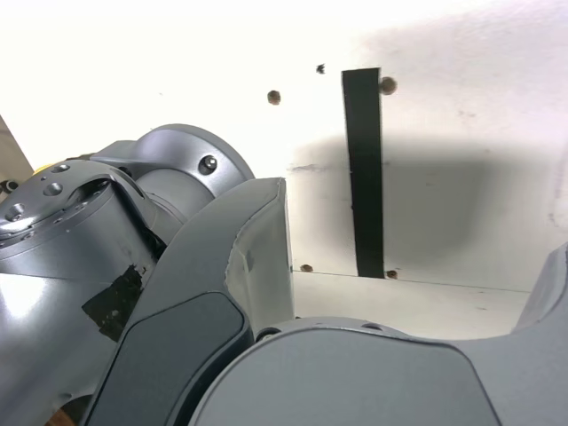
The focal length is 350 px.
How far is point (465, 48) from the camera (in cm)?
16.3
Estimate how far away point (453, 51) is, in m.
0.165
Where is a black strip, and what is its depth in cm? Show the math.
Position in the image: (366, 169)
Opposite edges: (350, 173), (382, 173)
Size in the image = 382 - 350 = 32 px
Physical size: about 1.9 cm
Distance from the camera = focal length * physical size / size in the image = 350 * 1.9 / 32 = 20.8 cm
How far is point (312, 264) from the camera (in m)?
0.271
